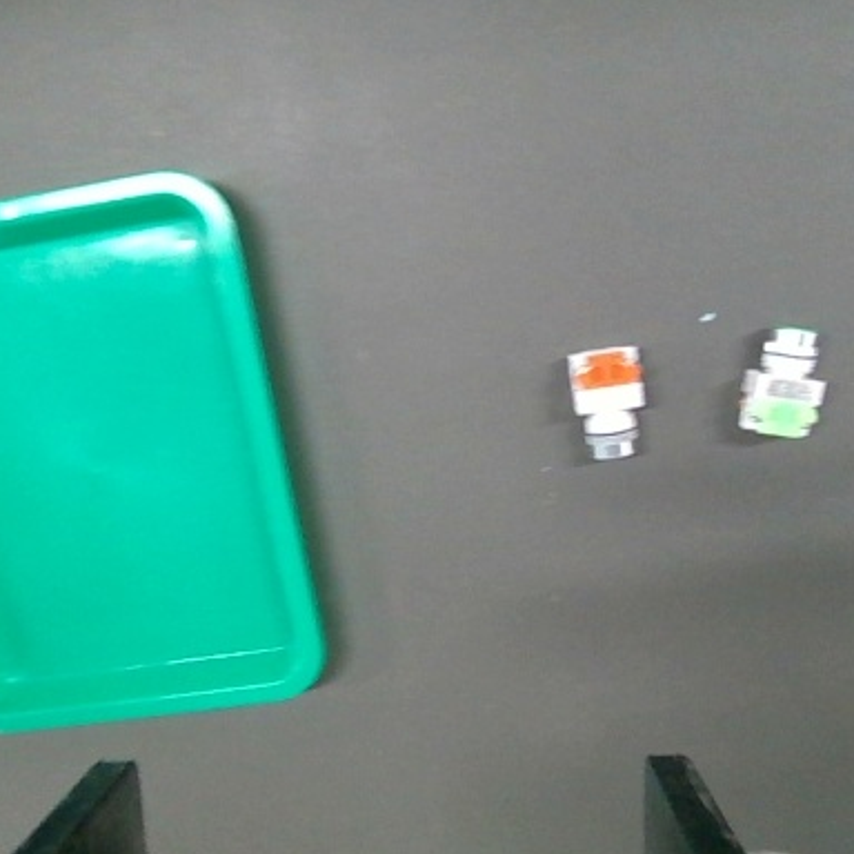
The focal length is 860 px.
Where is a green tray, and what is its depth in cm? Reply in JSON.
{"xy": [47, 356], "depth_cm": 53.9}
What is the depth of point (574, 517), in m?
0.545
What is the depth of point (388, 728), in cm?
59.1
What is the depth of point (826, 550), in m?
0.540
